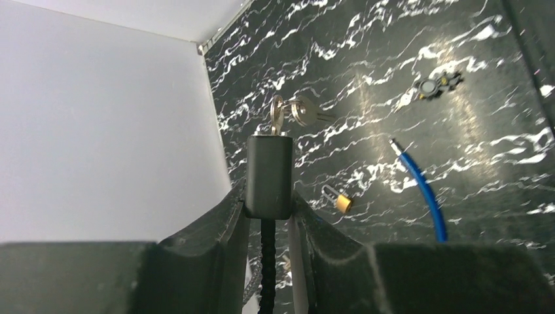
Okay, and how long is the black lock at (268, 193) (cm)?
3.0 centimeters

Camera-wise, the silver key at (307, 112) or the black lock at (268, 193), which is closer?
the black lock

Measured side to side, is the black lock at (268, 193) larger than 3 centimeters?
no

